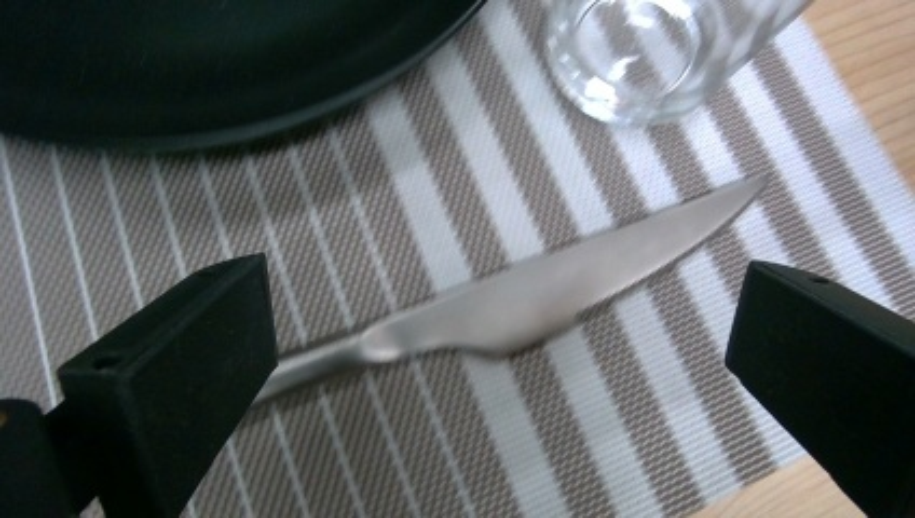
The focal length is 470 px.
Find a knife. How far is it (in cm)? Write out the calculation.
Position in the image: (493, 316)
Edges: (501, 272), (530, 344)
Size in the image = sqrt((530 - 501)^2 + (344 - 272)^2) = 78 px
Real size ≈ 2.1 cm
Depth = focal length * real size / size in the image = 470 * 2.1 / 78 = 12.7 cm
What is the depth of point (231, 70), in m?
0.128
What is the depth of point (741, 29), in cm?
15.5
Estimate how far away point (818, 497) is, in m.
0.124
